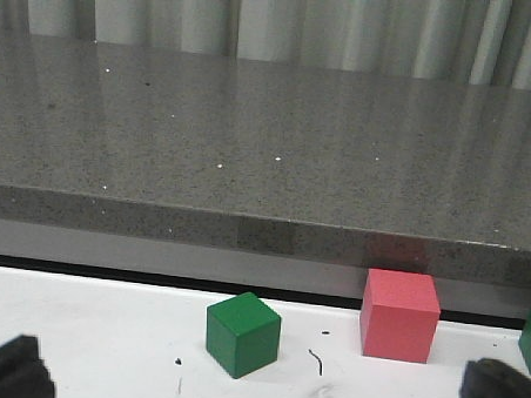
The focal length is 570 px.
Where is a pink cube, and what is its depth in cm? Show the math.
Position in the image: (400, 316)
Edge pixels: (394, 358), (406, 273)
Span in pixels = √((406 - 394)² + (358 - 273)²) = 86 px
Physical span ≈ 8.1 cm
Distance = focal length · physical span / span in pixels = 570 · 8.1 / 86 = 53.7 cm
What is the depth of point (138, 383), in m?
0.489
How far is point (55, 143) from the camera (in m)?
0.671
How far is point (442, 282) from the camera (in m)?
0.576
